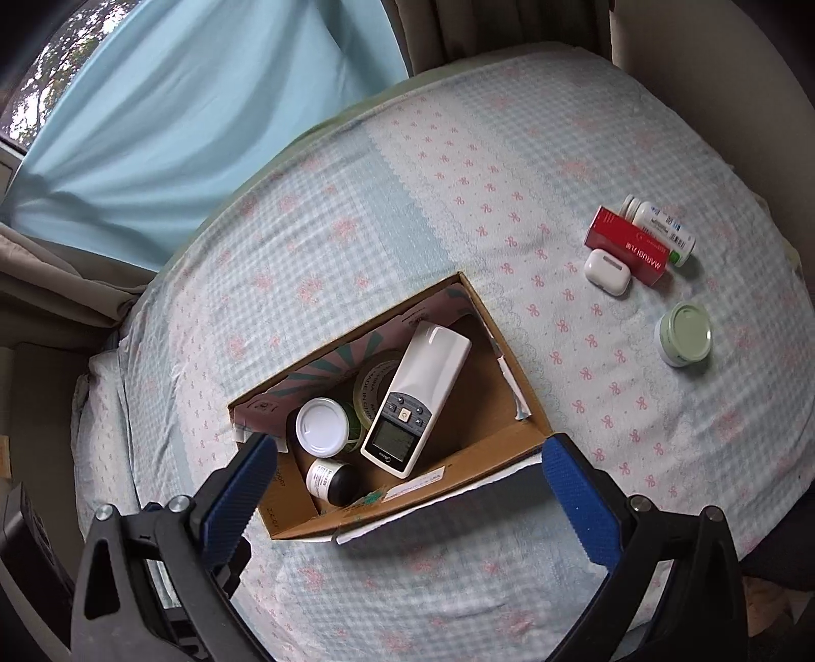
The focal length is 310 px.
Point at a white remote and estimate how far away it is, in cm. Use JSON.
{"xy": [418, 394], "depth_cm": 30.7}
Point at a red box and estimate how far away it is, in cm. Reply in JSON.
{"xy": [630, 246], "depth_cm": 28.0}
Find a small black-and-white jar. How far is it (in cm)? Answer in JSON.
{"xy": [330, 481], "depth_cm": 33.2}
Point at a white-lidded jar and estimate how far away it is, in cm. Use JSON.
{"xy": [322, 427], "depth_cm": 35.0}
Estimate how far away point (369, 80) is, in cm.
64.8
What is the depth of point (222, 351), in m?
0.518
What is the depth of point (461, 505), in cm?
32.6
